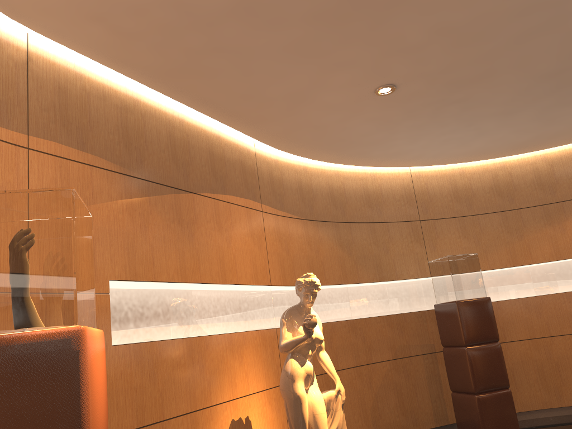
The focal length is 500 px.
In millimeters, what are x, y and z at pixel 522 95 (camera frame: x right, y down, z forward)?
(2273, -1146, 4760)

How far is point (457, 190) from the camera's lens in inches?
264

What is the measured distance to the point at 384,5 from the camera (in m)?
3.14

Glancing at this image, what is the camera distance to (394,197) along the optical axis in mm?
6481

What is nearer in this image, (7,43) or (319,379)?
(7,43)

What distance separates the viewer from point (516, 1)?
10.8 feet

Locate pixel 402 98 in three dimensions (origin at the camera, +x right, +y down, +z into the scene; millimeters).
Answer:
(1055, -1055, 4486)

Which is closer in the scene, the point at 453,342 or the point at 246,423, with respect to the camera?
the point at 246,423

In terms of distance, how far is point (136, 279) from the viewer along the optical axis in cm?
333

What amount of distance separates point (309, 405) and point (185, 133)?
240 centimetres

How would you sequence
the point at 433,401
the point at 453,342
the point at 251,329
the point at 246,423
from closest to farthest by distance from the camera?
the point at 246,423
the point at 251,329
the point at 453,342
the point at 433,401

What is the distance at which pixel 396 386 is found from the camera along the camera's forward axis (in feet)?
18.9

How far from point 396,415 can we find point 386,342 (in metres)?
0.82

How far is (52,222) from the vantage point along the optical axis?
1.76 m

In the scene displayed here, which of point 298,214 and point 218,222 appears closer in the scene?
point 218,222

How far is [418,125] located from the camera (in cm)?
519

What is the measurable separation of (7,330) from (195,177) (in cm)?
260

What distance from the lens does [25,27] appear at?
2.98 metres

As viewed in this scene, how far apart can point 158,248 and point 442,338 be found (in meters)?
3.60

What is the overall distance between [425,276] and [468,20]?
362 centimetres

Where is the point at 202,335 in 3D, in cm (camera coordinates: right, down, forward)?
(-64, 93, 378)

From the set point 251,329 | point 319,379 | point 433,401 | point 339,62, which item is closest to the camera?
point 339,62

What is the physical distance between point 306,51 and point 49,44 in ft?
5.55
